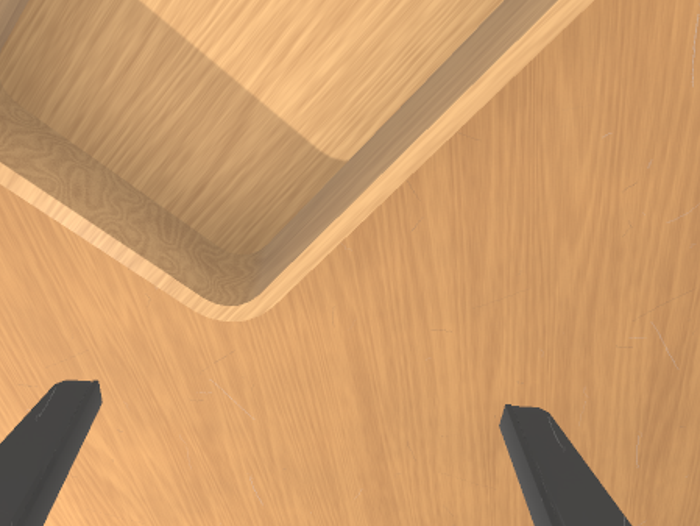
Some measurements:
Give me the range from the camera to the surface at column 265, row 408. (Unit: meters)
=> Approximately 0.280 m
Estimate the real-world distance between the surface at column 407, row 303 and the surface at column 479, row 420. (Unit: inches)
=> Approximately 3.3 in
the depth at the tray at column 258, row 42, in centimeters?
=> Approximately 18.3 cm
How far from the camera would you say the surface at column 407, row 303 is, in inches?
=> Approximately 9.8 in
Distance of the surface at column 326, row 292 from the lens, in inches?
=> Approximately 9.6 in
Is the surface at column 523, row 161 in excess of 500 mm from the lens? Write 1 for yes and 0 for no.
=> 0
